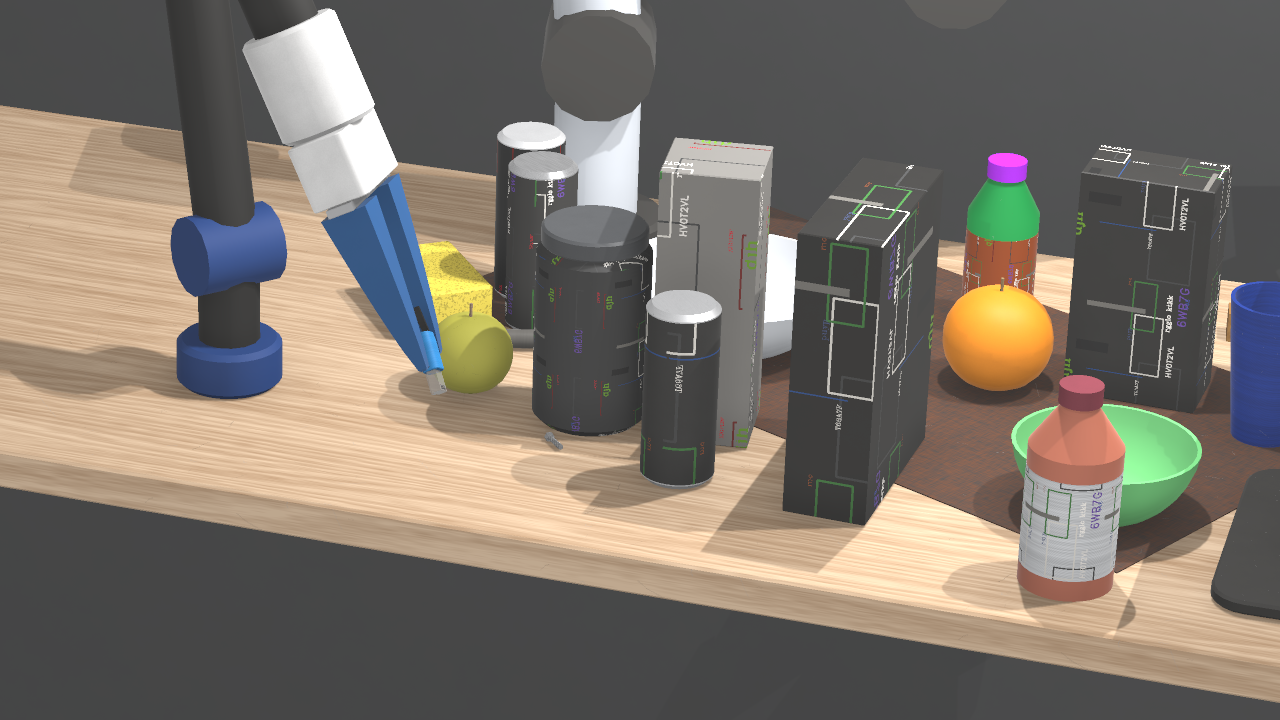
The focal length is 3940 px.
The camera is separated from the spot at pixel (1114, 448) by 2.61 m.
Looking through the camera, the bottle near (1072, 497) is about 2.61 m away.
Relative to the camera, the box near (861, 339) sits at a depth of 2.68 m.
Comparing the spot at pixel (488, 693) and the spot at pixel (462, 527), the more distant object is the spot at pixel (488, 693).
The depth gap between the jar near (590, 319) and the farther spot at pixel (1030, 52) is 0.64 m.
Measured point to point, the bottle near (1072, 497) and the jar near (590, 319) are 0.40 m apart.
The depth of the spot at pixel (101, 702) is 4.01 m.
